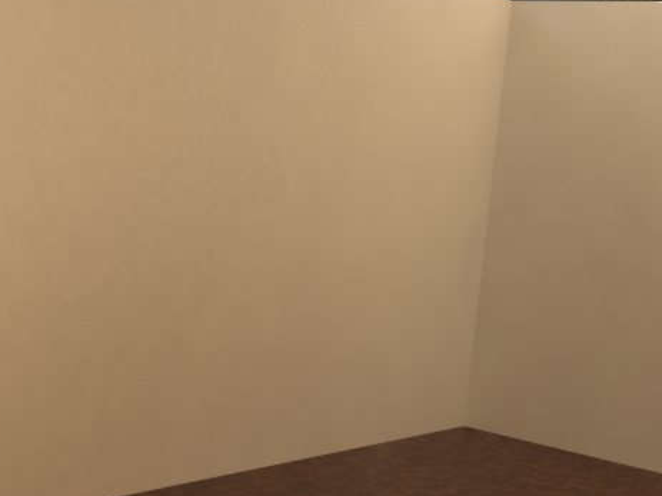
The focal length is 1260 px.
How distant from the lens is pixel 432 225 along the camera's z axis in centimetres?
547

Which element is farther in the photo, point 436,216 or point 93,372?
point 436,216

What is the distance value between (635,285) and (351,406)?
1355mm

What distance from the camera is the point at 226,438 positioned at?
4.49 metres

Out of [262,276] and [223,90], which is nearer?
[223,90]

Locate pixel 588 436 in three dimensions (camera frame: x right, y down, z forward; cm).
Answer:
(112, 82, 558)

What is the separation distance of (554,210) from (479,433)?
1064 millimetres

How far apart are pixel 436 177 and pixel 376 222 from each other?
1.58 feet

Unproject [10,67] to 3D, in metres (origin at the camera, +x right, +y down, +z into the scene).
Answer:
(-0.90, -0.50, 3.48)

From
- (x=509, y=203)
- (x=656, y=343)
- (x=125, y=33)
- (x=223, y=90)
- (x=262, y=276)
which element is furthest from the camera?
(x=509, y=203)

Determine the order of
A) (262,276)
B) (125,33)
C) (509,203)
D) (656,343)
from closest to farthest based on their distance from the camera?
1. (125,33)
2. (262,276)
3. (656,343)
4. (509,203)

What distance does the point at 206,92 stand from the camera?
417 centimetres

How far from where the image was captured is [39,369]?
3716 mm

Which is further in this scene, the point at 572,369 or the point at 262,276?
the point at 572,369

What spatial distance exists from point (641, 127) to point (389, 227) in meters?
1.20

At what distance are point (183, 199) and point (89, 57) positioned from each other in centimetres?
63

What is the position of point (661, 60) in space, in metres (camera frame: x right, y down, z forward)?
(1.40, -0.80, 5.41)

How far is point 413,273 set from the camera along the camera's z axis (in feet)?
17.7

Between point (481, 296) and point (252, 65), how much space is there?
2.01 meters

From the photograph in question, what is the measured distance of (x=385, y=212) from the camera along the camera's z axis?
5.16 meters

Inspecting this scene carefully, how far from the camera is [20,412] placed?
3.68 metres

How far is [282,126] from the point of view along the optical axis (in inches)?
178

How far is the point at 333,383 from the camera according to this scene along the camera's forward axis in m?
5.00
